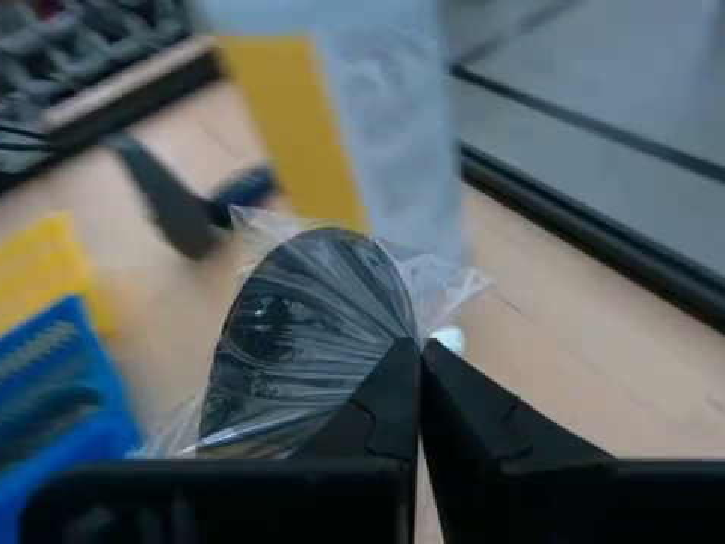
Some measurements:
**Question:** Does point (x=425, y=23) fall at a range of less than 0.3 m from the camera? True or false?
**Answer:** True.

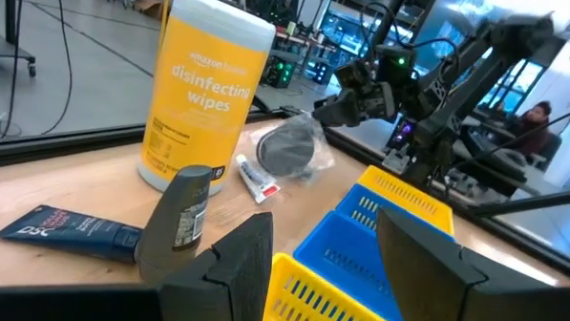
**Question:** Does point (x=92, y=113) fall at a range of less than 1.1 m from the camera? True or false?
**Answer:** False.

